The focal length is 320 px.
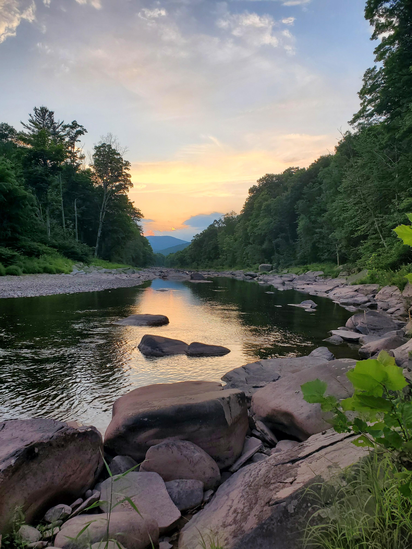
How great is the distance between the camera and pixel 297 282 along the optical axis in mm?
30625

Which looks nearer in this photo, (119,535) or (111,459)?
(119,535)

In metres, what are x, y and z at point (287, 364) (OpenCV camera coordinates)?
(1.61, 1.78, 6.30)

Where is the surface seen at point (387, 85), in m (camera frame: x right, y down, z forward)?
(10.10, -10.50, 17.72)

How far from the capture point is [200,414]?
330 centimetres

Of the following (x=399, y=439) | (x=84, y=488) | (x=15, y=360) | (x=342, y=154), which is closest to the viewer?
(x=399, y=439)

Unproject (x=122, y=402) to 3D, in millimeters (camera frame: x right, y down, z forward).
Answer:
(-1068, 1645, 4105)

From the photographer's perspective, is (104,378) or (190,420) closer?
(190,420)

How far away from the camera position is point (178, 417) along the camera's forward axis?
10.8ft

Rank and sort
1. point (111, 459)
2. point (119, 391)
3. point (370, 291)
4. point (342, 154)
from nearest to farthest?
point (111, 459) < point (119, 391) < point (370, 291) < point (342, 154)

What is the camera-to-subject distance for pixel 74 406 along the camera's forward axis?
4.81 m

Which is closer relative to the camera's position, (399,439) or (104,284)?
(399,439)

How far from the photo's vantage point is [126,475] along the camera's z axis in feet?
8.98

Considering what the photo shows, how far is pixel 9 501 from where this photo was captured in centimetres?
221

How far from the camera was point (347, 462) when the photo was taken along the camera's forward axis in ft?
6.36

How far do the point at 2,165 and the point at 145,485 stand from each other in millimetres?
26130

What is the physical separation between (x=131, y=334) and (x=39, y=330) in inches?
102

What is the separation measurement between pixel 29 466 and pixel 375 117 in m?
27.7

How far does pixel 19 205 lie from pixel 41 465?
25.6m

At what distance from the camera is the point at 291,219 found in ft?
178

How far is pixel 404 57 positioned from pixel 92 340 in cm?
2051

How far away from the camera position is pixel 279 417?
149 inches

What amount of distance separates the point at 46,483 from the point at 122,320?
876 centimetres
